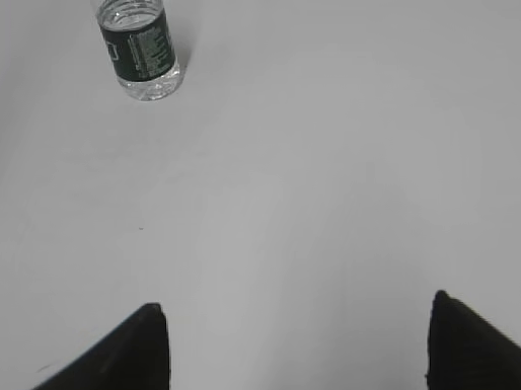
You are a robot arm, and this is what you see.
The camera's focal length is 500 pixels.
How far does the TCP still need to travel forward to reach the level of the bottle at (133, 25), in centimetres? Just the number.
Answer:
34.1
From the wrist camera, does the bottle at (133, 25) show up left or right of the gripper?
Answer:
left
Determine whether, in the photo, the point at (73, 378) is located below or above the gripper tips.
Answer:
below
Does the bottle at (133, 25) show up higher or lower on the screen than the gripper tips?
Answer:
higher
